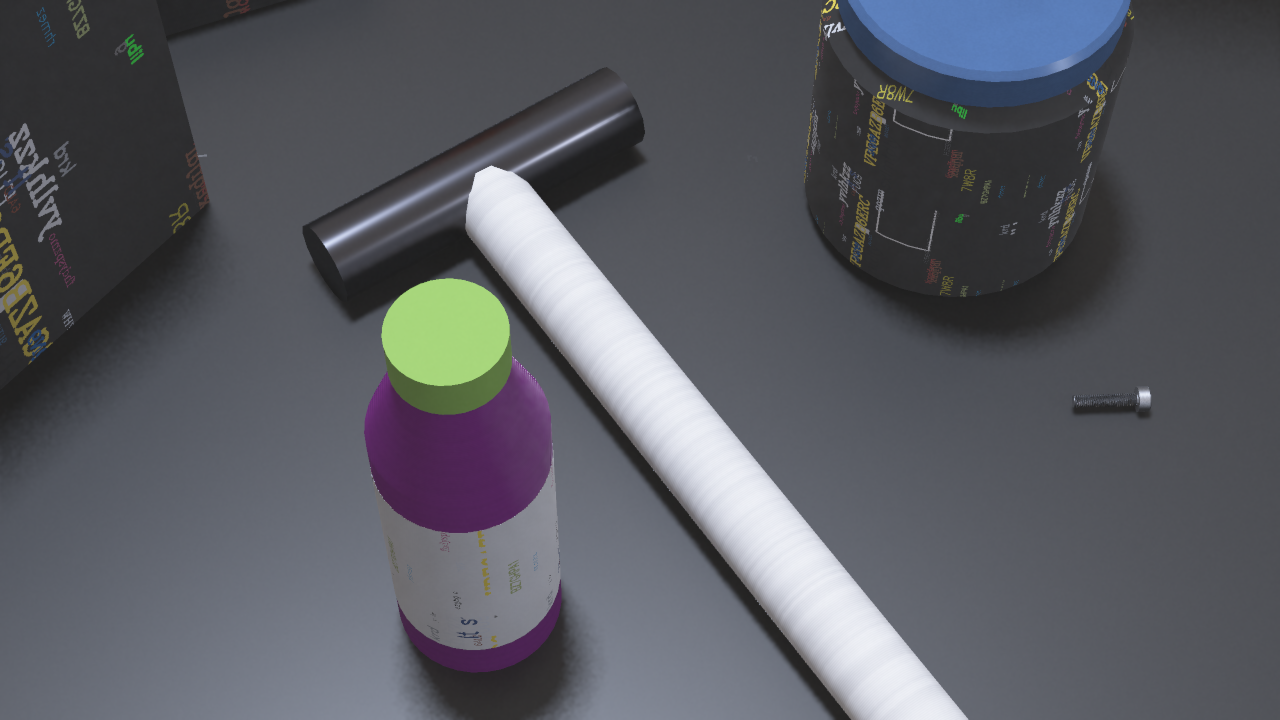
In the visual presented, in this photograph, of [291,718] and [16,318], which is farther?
[16,318]

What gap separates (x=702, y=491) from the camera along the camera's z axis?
64.2 cm

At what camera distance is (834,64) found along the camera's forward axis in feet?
2.12

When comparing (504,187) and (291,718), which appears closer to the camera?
(291,718)

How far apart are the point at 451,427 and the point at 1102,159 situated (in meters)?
0.29

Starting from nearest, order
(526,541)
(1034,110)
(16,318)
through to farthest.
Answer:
(526,541) < (1034,110) < (16,318)

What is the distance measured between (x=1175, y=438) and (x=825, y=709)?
0.14 metres

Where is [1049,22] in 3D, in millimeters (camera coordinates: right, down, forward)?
(113, -93, 624)

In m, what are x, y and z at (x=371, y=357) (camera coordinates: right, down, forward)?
(-0.082, -0.001, 0.692)

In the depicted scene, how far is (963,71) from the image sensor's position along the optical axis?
0.61m

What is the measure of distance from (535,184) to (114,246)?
5.14 inches

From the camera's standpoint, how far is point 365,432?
0.56 metres

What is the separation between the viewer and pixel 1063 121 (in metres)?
0.63

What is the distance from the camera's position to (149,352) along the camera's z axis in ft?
2.27

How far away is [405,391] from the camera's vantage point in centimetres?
53.1

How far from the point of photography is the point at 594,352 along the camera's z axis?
26.24 inches

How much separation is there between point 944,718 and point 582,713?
10.1 centimetres
